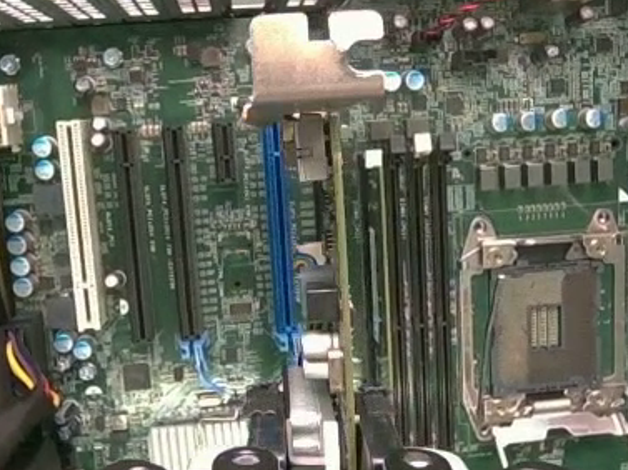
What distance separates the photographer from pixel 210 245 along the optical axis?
27.8 centimetres

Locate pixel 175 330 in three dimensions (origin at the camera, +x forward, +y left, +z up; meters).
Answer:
(0.282, 0.060, -0.041)

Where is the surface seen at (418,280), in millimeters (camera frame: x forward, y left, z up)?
(289, -45, -20)

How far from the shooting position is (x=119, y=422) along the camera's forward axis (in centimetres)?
28.4

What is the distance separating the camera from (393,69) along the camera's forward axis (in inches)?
10.87

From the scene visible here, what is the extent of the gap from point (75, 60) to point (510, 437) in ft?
0.805

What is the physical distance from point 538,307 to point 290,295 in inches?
4.39

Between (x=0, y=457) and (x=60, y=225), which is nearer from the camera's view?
(x=0, y=457)

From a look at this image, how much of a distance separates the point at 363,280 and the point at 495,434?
3.55 inches

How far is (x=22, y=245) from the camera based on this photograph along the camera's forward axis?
0.263m

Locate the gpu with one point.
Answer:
[338, 290]

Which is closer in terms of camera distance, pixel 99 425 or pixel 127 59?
pixel 127 59

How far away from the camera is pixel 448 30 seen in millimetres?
275

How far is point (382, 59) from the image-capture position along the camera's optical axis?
0.275 m

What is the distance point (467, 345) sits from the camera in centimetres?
29.7

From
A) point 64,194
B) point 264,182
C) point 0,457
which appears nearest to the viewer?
point 0,457

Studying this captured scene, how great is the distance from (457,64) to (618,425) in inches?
6.88

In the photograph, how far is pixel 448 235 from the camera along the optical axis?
11.36 inches
